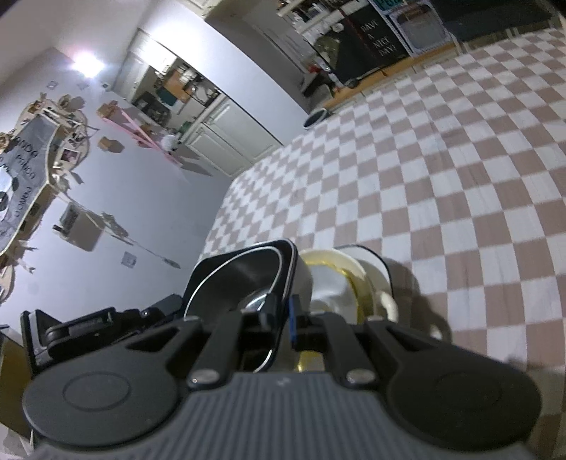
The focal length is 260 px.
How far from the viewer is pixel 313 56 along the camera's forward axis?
6.476 ft

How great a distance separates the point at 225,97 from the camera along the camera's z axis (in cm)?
211.7

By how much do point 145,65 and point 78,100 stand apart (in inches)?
58.40

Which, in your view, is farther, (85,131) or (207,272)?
(85,131)

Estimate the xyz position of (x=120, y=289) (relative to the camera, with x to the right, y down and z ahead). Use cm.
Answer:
(-67.8, 20.3, 93.7)

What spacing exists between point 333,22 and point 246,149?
1580mm

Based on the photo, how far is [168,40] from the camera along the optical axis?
1.59 metres

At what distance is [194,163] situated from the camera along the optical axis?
131.1 centimetres

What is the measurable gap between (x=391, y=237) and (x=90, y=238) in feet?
3.58

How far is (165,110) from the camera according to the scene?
2.91m

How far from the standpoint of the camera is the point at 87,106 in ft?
2.94

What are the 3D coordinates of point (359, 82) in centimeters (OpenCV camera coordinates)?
(59.5, -124.7, 175.3)

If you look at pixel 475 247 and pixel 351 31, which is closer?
pixel 475 247

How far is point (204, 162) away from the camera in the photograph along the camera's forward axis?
1358mm

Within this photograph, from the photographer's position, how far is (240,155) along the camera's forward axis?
107.74 inches

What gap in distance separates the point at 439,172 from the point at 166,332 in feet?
1.10

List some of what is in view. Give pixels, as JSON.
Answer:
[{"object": "plate", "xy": [372, 263]}, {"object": "bowls", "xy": [340, 280]}]

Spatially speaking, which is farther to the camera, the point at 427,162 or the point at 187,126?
the point at 187,126
